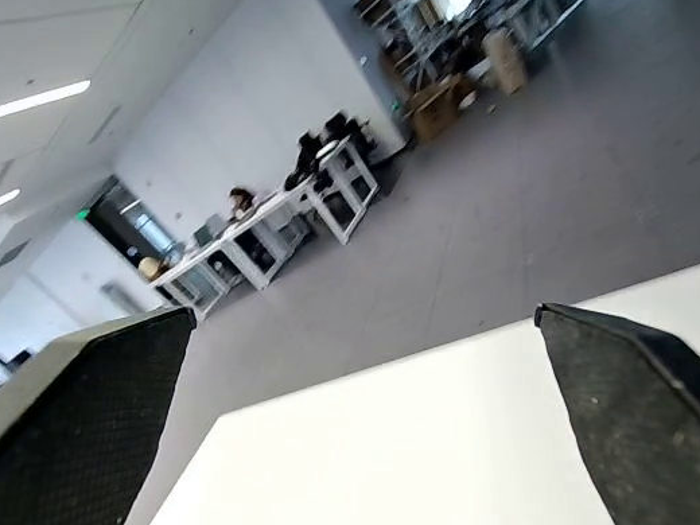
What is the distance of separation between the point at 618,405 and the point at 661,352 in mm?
12

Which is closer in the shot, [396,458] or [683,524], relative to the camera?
[683,524]

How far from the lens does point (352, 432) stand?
510 millimetres

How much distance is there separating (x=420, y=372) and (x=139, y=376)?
1.553 ft

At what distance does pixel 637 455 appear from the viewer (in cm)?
5.9

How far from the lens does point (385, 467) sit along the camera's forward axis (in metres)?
0.427

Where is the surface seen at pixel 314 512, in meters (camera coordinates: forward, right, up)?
(0.441, -0.040, -0.279)

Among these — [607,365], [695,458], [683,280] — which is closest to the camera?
[695,458]

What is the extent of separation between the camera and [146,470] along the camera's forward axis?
7.6 cm

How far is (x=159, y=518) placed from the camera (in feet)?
2.111

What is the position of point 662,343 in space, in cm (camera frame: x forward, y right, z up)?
(6.0, 4.8, -1.2)

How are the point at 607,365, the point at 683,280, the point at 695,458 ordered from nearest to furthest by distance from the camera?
the point at 695,458
the point at 607,365
the point at 683,280

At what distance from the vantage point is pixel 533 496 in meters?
0.307

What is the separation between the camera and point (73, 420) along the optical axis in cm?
6.1

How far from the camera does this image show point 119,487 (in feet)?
0.226

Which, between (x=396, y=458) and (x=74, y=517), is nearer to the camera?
(x=74, y=517)

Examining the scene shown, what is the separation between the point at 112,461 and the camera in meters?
0.068

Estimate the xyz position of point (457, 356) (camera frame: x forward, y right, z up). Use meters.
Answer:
(0.498, 0.134, -0.117)

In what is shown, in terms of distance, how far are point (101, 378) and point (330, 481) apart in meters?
0.464

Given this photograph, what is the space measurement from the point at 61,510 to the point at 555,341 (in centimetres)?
9.3

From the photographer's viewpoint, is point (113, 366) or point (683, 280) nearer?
point (113, 366)

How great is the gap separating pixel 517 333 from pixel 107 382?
461mm

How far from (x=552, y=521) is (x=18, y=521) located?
1.118 ft
